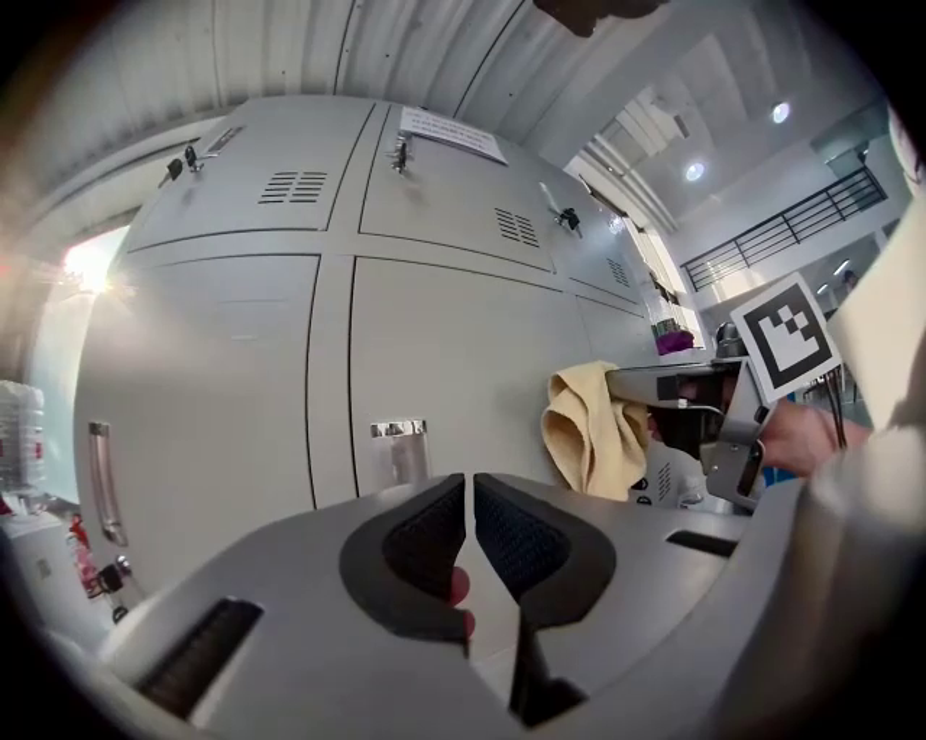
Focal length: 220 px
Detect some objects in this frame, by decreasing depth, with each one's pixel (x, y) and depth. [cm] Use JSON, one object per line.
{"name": "grey metal locker", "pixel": [596, 257], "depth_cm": 36.6}
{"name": "grey metal locker", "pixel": [617, 336], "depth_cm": 32.0}
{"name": "grey metal locker", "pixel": [447, 195], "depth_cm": 23.7}
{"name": "grey metal locker", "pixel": [469, 356], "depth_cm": 19.4}

